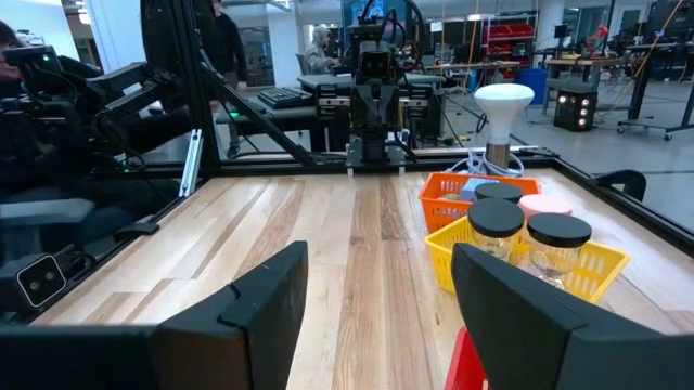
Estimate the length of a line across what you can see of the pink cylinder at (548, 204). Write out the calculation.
True span: about 4.3 cm
Endpoints: (521, 207), (567, 203)
Apparent span = sqrt((567 - 521)^2 + (207 - 203)^2) = 46 px
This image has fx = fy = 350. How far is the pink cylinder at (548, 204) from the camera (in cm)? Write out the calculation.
Depth = focal length * true span / apparent span = 350 * 4.3 / 46 = 32.7 cm
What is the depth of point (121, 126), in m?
0.702
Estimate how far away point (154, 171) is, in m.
0.779
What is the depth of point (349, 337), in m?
0.321
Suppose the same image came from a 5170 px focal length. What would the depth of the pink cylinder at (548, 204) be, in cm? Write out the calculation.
Depth = focal length * true span / apparent span = 5170 * 4.3 / 46 = 483.3 cm
